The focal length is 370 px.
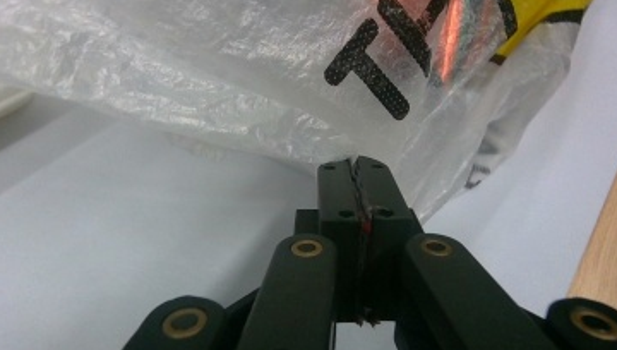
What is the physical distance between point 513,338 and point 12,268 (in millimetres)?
148

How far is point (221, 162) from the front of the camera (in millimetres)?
152

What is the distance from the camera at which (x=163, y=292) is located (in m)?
0.124

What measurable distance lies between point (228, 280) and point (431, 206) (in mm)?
75

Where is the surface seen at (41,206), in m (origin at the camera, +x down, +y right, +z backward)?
(0.012, -0.097, -0.137)

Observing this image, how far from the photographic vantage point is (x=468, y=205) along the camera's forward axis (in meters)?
0.140

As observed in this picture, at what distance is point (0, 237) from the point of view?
130 millimetres

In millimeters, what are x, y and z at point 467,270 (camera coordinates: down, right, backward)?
(17, 28, -65)

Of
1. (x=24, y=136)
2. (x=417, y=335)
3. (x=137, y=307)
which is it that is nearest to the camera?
(x=417, y=335)

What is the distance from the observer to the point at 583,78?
0.188 m

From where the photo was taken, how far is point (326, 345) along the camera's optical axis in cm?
5.0

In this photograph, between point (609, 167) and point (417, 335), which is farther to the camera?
point (609, 167)

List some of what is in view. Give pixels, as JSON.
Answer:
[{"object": "bag film", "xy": [209, 66]}]

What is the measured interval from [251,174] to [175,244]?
3.8 cm

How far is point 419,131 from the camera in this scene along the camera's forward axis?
0.141 meters

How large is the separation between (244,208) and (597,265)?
0.137m

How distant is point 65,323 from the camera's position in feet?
0.389
